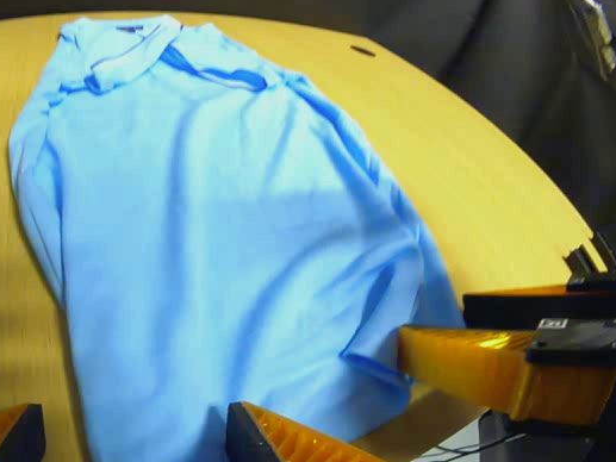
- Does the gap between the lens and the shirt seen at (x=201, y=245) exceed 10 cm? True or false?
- True
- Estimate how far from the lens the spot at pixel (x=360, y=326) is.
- 20.0 cm
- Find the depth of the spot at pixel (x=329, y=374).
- 17.6 cm
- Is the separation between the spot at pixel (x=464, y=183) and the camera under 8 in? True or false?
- False
